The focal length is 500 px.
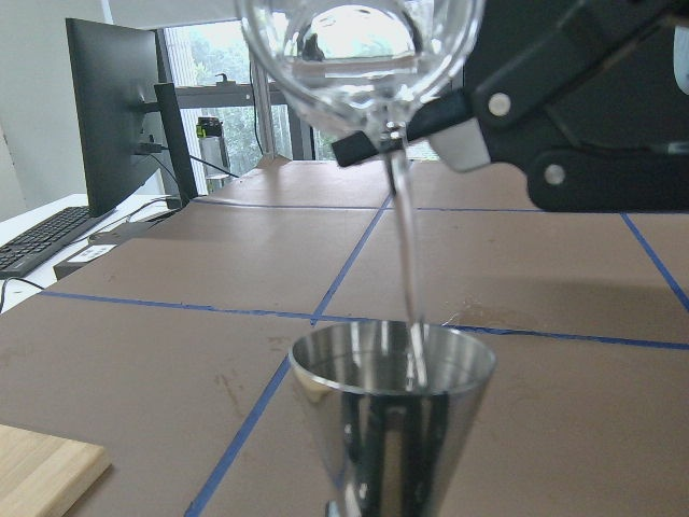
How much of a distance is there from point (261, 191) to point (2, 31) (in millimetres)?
1616

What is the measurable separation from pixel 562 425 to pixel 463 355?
0.254 meters

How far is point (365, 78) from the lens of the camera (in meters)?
0.114

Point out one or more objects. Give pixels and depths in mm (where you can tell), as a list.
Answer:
- cup (361, 54): 112 mm
- silver jigger (393, 420): 138 mm
- thin stream (408, 270)

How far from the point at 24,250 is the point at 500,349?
1.042 metres

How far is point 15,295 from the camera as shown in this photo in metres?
0.917

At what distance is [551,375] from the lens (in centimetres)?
44.9

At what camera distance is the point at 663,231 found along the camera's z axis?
737 millimetres

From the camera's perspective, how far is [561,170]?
11.4cm

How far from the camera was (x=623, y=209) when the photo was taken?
0.368 ft

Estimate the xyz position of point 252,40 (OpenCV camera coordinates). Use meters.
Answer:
(-0.020, -0.048, 0.108)

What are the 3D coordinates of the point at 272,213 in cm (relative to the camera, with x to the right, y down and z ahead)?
(-13.6, -8.9, 94.0)

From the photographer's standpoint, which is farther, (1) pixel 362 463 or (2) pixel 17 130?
(2) pixel 17 130

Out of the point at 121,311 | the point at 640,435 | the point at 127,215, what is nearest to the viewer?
the point at 640,435

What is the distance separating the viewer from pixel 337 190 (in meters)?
1.061

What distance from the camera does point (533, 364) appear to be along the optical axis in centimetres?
46.6

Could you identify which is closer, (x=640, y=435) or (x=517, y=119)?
(x=517, y=119)

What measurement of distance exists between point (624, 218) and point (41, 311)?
2.818ft
